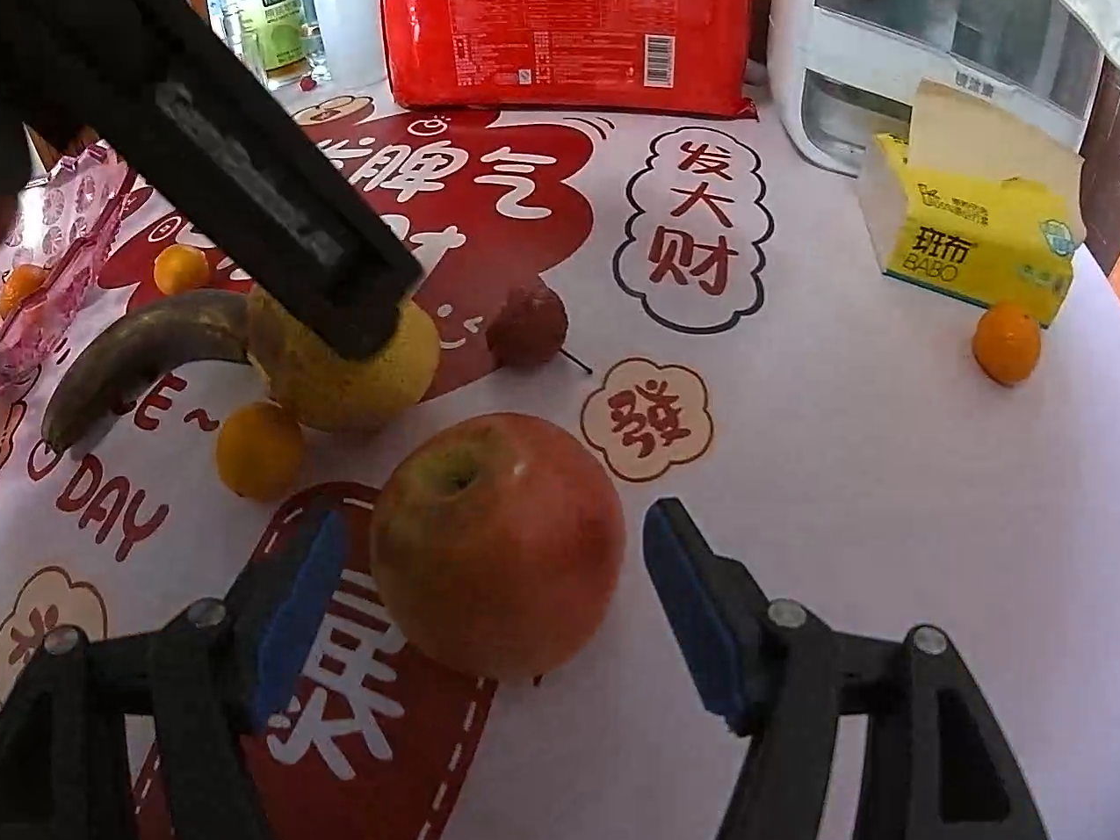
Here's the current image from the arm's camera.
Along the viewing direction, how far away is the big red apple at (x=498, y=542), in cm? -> 10.9 centimetres.
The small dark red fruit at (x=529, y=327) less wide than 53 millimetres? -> Yes.
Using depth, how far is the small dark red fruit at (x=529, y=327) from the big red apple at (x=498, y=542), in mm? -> 105 millimetres.
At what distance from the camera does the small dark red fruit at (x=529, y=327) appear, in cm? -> 20.0 centimetres.
